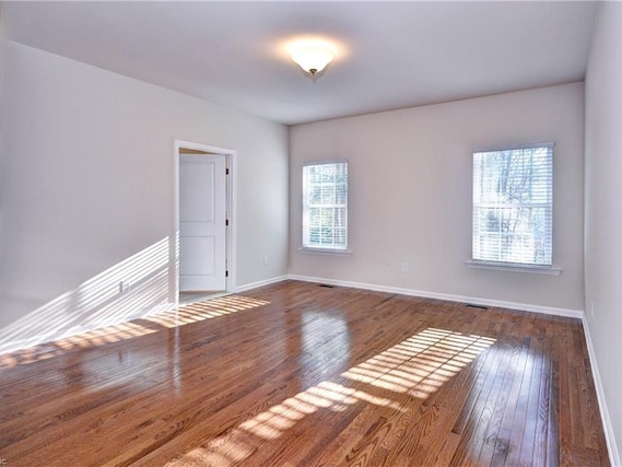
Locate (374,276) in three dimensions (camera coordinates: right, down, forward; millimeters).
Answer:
(972, 652, 5710)

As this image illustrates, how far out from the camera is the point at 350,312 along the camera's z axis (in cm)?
446

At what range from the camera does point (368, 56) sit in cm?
350

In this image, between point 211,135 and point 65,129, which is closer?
point 65,129

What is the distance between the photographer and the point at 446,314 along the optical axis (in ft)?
14.4

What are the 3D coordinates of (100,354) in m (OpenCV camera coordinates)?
(-1.76, 1.01, 3.17)

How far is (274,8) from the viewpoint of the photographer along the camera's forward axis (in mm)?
2725

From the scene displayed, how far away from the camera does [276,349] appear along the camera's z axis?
3258 mm

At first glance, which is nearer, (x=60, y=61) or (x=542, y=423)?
(x=542, y=423)

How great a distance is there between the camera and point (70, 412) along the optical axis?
2.25 meters

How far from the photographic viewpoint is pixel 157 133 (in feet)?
14.6

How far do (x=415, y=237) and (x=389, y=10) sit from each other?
10.5ft

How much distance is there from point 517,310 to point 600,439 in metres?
2.80

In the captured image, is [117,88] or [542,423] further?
[117,88]

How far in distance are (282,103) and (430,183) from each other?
90.2 inches

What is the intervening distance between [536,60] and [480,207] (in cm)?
177

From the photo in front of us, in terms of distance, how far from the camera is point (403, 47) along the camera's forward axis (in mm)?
3301

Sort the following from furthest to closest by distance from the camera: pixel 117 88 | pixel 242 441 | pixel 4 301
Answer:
pixel 117 88 → pixel 4 301 → pixel 242 441

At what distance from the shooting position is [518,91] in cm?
446

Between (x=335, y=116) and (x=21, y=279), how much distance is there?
4.40 metres

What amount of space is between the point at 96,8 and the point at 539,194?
15.2 ft

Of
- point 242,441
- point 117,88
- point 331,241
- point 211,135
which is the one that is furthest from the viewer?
point 331,241

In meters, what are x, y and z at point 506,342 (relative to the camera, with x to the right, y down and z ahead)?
(1.80, 1.00, 3.40)
